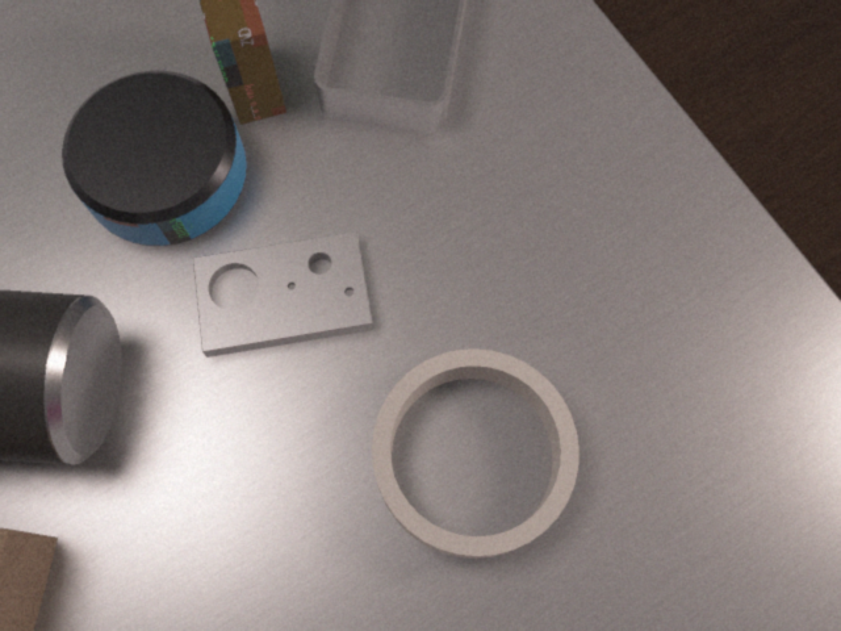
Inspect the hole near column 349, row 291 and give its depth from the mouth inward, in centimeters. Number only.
0.4
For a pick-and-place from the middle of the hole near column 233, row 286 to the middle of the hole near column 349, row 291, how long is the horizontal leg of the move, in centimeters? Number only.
5.7
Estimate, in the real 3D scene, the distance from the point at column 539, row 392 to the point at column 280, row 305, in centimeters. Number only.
13.1
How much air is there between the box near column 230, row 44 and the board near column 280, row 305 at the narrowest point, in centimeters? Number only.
7.6
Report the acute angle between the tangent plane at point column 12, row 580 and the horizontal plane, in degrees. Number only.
90
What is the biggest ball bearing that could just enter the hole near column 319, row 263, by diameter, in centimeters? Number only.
1.2
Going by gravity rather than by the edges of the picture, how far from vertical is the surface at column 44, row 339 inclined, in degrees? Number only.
79
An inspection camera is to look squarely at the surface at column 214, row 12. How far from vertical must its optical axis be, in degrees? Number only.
0
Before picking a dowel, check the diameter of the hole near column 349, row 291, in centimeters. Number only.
0.5
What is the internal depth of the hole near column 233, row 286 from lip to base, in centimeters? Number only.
0.8
